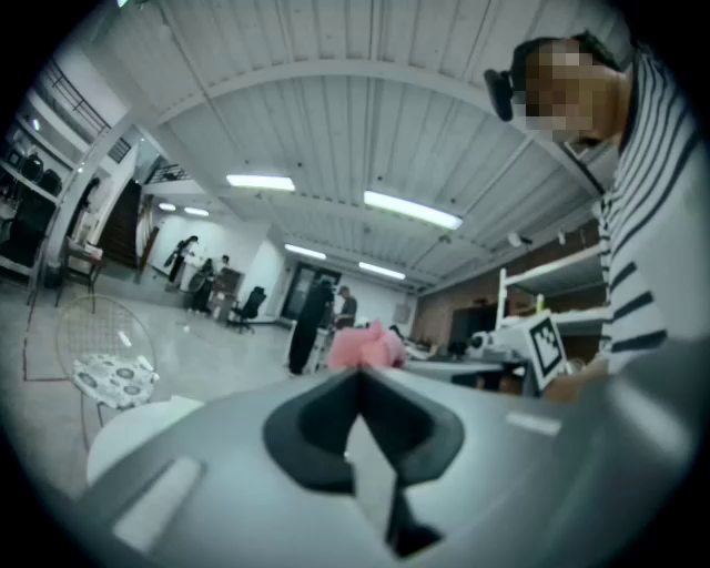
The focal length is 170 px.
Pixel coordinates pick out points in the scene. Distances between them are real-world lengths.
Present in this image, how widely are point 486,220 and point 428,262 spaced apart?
178.3 centimetres

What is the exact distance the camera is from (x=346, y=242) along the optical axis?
3.942 m

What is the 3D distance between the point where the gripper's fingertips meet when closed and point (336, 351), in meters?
0.035

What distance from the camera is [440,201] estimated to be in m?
1.969

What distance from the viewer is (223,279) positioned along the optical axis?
3380 mm

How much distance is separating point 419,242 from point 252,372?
11.309 ft

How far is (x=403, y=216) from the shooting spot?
2.523 metres

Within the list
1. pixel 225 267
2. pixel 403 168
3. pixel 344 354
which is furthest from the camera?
pixel 225 267

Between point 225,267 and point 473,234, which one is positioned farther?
point 225,267

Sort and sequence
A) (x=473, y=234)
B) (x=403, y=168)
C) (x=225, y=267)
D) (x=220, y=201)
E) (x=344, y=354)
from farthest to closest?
1. (x=225, y=267)
2. (x=220, y=201)
3. (x=473, y=234)
4. (x=403, y=168)
5. (x=344, y=354)

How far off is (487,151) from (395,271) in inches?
123.39

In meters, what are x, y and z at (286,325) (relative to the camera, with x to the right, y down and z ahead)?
(-2.233, 1.289, 5.021)

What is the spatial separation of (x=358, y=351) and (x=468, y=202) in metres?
2.485

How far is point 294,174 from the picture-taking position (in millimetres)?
2191

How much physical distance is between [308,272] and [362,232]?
101.58 inches

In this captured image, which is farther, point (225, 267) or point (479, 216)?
point (225, 267)

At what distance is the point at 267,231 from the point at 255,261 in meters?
0.815

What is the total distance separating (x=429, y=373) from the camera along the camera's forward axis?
0.124 metres

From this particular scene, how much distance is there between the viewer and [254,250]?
3658 mm

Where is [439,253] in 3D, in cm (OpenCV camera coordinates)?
(169.0, -64.8, 318.1)

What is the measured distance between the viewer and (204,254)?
340.2 cm

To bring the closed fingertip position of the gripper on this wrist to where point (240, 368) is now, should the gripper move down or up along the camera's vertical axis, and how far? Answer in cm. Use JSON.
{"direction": "down", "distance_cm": 101.7}

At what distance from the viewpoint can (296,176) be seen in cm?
223.3

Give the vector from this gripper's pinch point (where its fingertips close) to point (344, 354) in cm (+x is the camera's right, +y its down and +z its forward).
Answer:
(-1.8, 0.2, 1.8)

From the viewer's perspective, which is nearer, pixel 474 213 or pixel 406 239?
pixel 474 213

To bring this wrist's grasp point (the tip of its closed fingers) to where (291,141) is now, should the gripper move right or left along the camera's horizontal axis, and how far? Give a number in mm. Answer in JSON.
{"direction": "left", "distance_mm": 821}

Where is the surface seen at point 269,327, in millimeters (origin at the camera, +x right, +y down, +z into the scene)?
(-2514, 1222, 4392)
